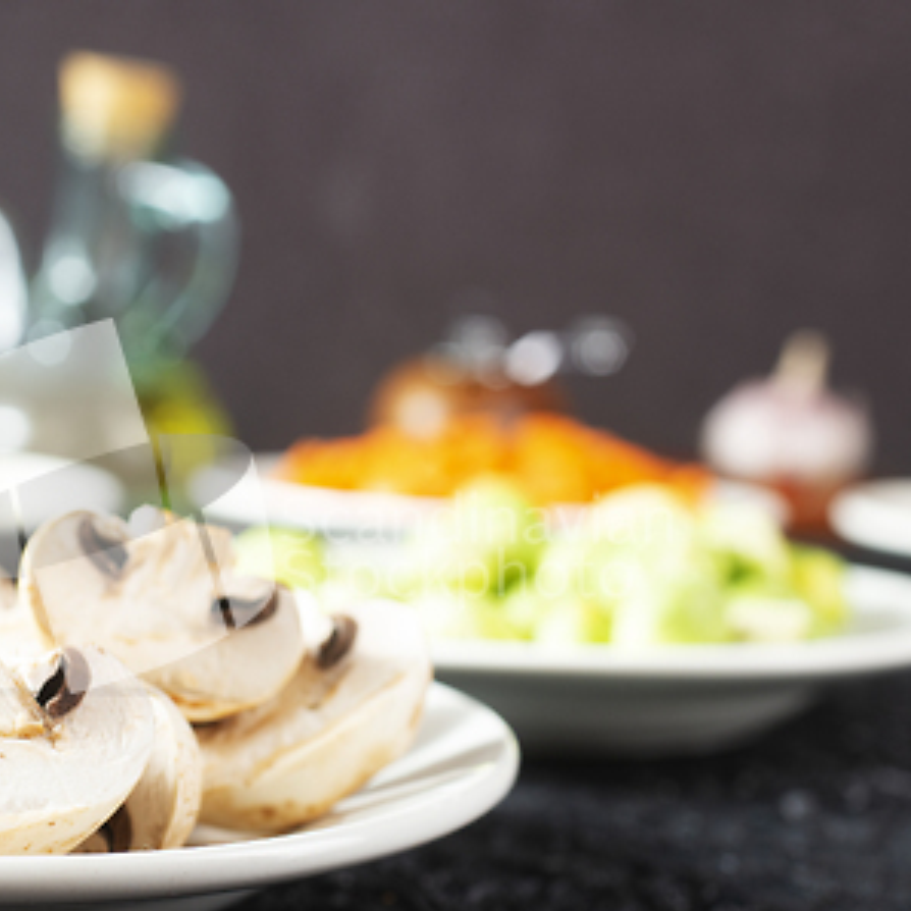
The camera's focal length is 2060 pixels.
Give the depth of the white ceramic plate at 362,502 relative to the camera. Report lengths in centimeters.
62.6 centimeters

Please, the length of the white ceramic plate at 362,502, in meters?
0.178 meters

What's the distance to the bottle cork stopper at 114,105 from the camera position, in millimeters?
739 millimeters

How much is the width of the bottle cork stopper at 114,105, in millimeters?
36 millimeters

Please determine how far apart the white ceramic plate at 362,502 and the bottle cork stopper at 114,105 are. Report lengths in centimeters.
20.1 centimeters

